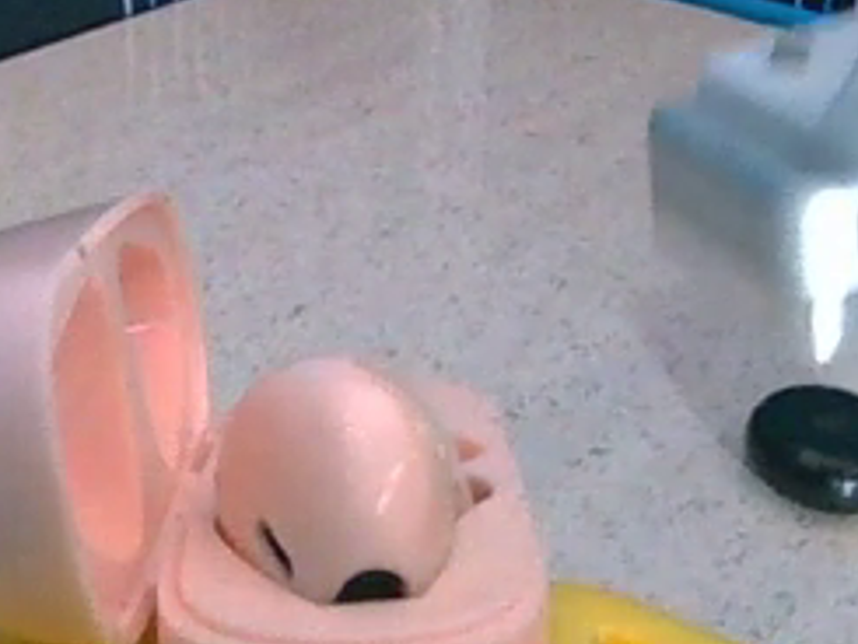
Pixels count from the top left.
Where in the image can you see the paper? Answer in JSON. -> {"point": null}
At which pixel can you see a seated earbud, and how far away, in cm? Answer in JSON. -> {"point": [330, 498], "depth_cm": 6.6}
